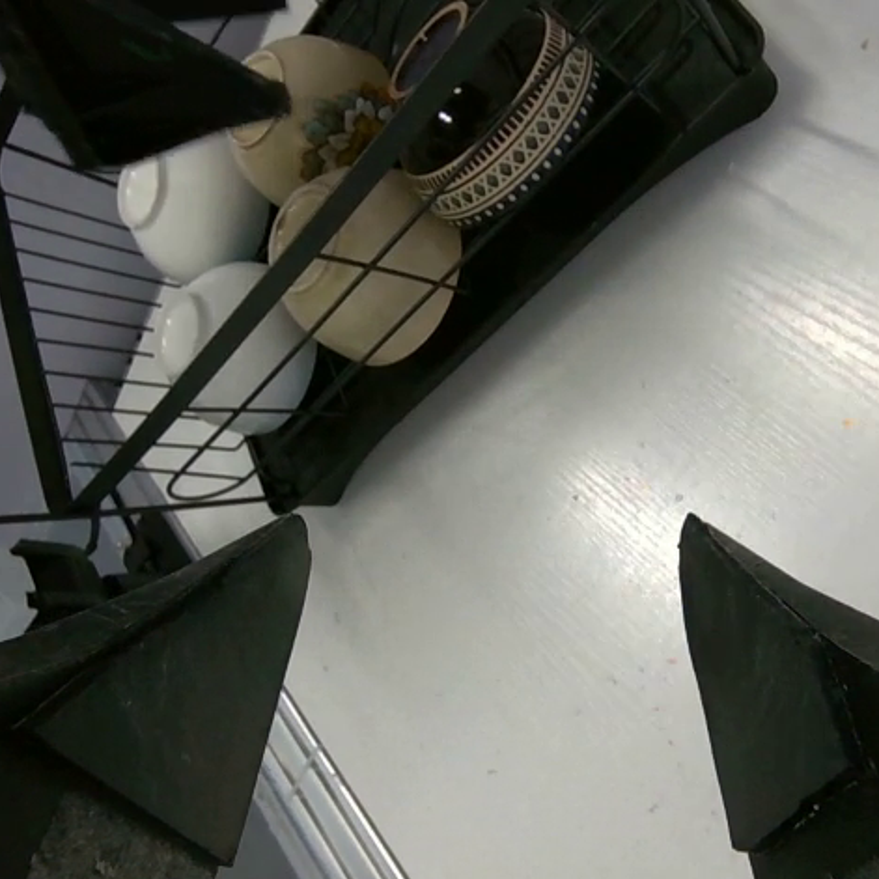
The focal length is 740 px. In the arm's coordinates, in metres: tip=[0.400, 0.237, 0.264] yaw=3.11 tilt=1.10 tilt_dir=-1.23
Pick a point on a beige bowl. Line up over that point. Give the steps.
Beige bowl: pixel (338, 84)
Going straight down, the gripper lands at: (818, 527)
Offset right in the picture ≈ -0.231 m
Offset up in the picture ≈ 0.258 m
Picture right, in the arm's axes = (cos(yaw), sin(yaw)) = (cos(3.11), sin(3.11)) = (-1.000, 0.032)
Picture up, in the arm's axes = (-sin(yaw), cos(yaw)) = (-0.032, -1.000)
Move = offset right × picture right + offset up × picture up = -0.231 × (-1.000, 0.032) + 0.258 × (-0.032, -1.000) = (0.223, -0.265) m
New position = tip + move = (0.400, 0.237) + (0.223, -0.265) = (0.623, -0.028) m
Length of the move = √(0.223² + (-0.265)²) = 0.346 m
Lined up before moving (within 0.02 m)? 0.346 ≥ 0.02, so no
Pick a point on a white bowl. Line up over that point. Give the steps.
White bowl: pixel (193, 312)
Going straight down, the gripper lands at: (818, 527)
Offset right in the picture ≈ -0.331 m
Offset up in the picture ≈ 0.132 m
Picture right, in the arm's axes = (cos(yaw), sin(yaw)) = (cos(3.11), sin(3.11)) = (-1.000, 0.032)
Picture up, in the arm's axes = (-sin(yaw), cos(yaw)) = (-0.032, -1.000)
Move = offset right × picture right + offset up × picture up = -0.331 × (-1.000, 0.032) + 0.132 × (-0.032, -1.000) = (0.327, -0.143) m
New position = tip + move = (0.400, 0.237) + (0.327, -0.143) = (0.727, 0.094) m
Length of the move = √(0.327² + (-0.143)²) = 0.357 m
Lined up before moving (within 0.02 m)? 0.357 ≥ 0.02, so no
